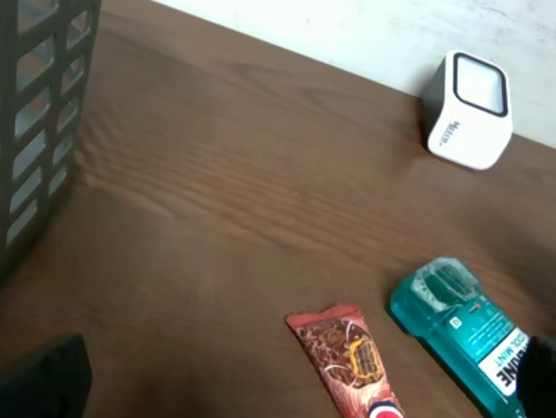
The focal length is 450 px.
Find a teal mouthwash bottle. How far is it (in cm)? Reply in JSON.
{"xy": [444, 311], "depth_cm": 30.4}
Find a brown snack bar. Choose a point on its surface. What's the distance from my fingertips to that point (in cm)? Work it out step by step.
Where the fingertips would meet: at (296, 360), depth ≈ 9.5 cm
Brown snack bar: at (330, 331), depth ≈ 28.0 cm
Forward = object depth - fingertip depth = 28.0 - 9.5 = 18.5 cm
Right of the fingertips ≈ 1.9 cm
Down from the fingertips ≈ 4.7 cm
Straight-line distance = √(forward² + right² + down²) = √(18.5² + 1.9² + 4.7²) = 19.2 cm
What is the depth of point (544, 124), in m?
0.66
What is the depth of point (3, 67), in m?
0.14
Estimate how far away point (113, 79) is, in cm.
40.9
